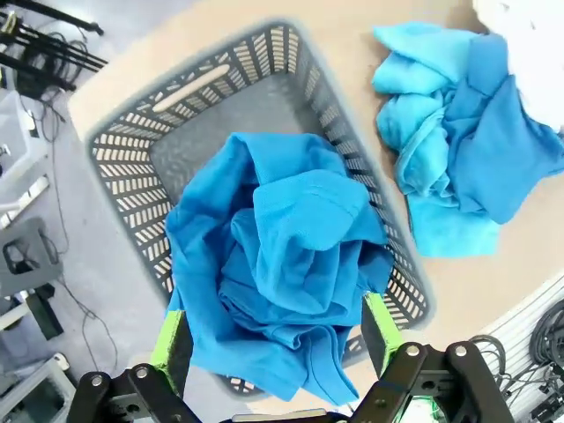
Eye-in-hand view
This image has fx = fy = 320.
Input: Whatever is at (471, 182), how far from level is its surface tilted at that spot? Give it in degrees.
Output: 51 degrees
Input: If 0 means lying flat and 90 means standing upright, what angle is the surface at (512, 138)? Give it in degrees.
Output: 17 degrees
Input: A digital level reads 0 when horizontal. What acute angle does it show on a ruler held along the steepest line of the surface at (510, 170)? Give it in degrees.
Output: 33 degrees
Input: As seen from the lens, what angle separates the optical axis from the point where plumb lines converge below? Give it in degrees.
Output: 10 degrees
